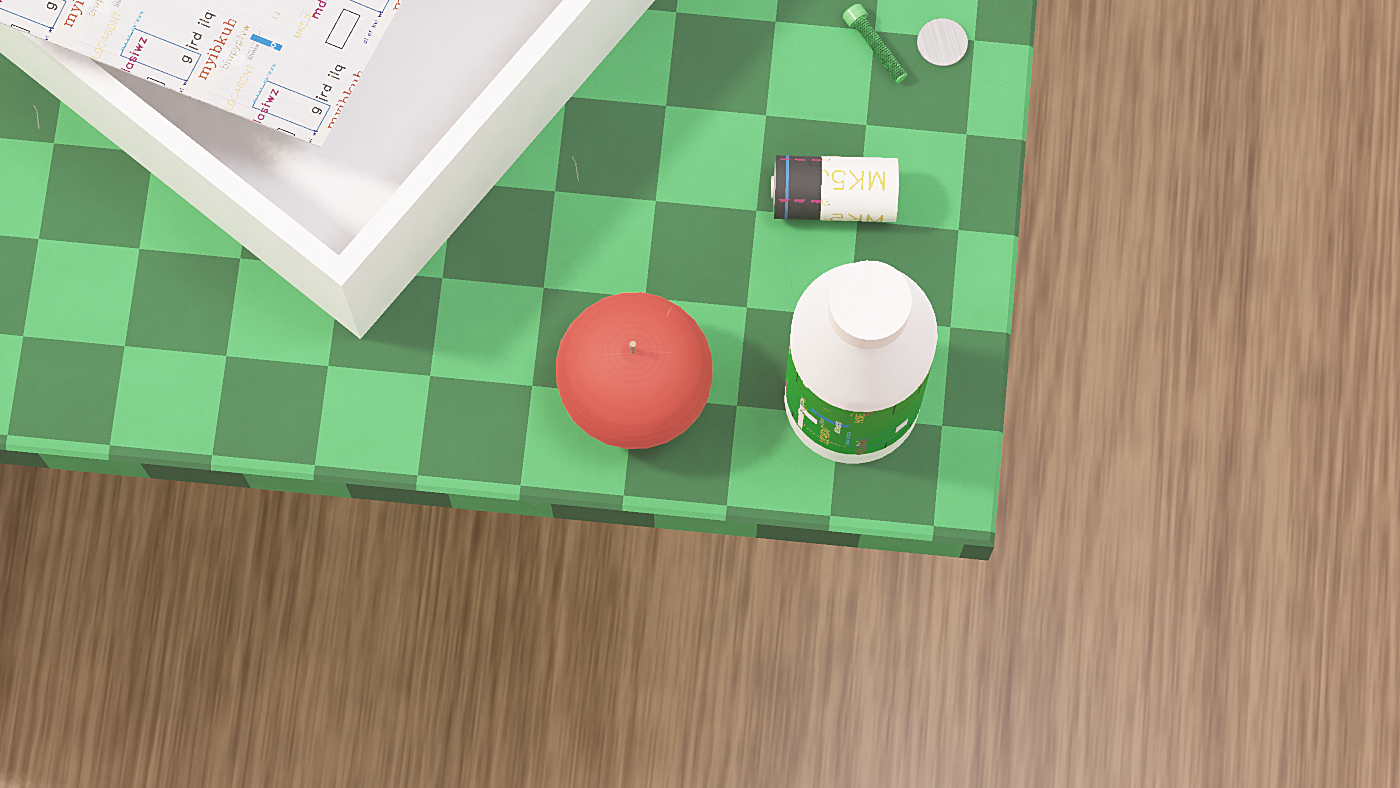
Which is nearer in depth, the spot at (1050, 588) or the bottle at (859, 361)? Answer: the bottle at (859, 361)
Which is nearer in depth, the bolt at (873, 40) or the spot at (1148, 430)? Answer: the bolt at (873, 40)
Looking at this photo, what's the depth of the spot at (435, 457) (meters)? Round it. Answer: 1.3 m
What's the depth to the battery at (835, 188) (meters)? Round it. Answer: 1.3 m
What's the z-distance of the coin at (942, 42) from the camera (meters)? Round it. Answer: 1.4 m
